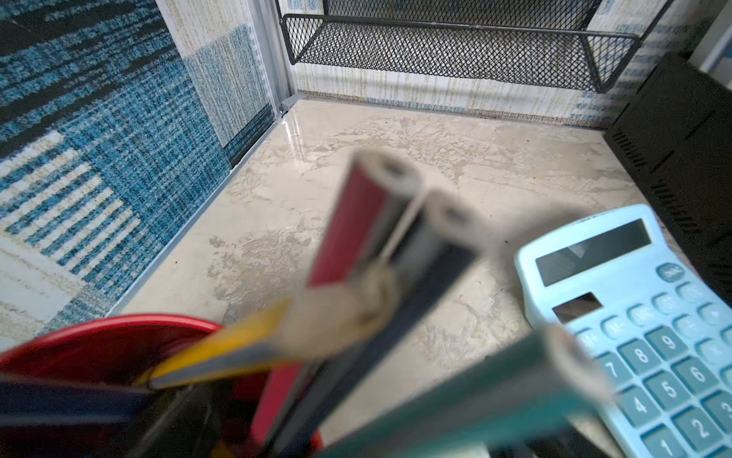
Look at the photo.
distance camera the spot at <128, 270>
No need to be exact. 0.26m
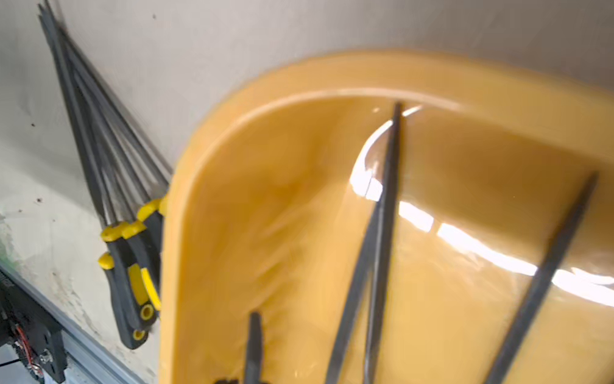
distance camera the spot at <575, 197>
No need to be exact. 0.11m
